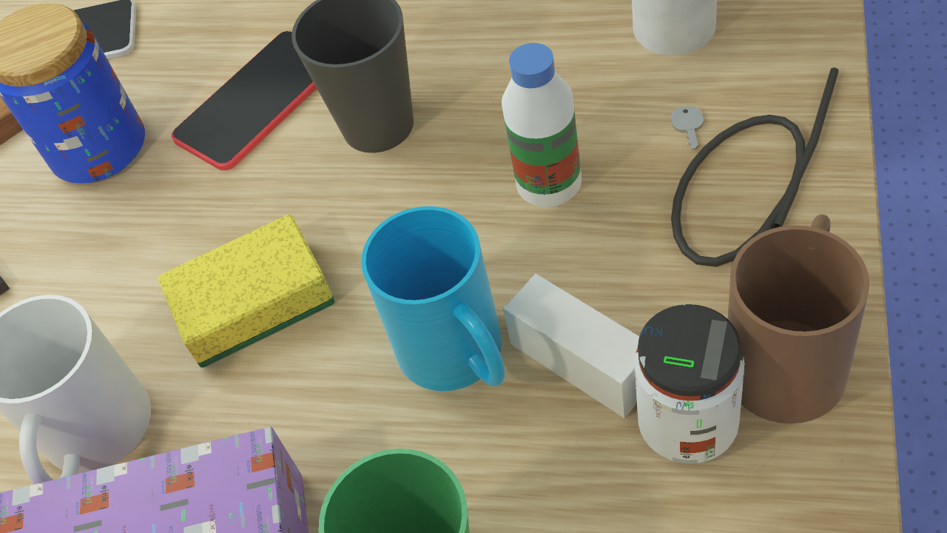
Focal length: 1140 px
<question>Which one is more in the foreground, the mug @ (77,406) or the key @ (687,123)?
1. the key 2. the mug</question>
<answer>2</answer>
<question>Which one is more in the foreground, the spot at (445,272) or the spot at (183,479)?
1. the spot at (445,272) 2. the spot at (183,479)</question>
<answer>2</answer>
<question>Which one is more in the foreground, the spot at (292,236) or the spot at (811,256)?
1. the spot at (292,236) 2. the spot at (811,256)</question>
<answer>2</answer>
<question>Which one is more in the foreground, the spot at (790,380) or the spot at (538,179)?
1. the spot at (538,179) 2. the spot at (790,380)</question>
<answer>2</answer>
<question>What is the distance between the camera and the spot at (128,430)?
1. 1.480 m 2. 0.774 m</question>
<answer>2</answer>
